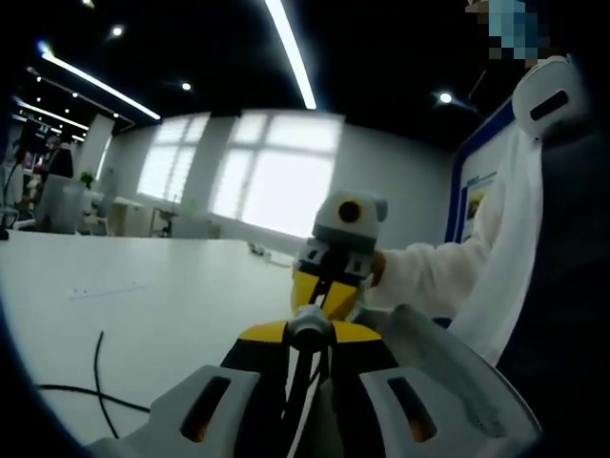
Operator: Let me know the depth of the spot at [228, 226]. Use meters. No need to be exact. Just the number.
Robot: 2.7
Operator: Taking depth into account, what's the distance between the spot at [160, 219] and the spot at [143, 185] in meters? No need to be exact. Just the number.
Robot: 1.4
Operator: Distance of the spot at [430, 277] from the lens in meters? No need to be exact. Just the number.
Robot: 0.3
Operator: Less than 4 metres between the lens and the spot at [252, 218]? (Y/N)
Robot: Y.
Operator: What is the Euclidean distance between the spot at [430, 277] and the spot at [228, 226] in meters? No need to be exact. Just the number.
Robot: 2.7
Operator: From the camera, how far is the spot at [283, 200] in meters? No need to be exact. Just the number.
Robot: 2.6
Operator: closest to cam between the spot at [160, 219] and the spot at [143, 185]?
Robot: spot at [160, 219]
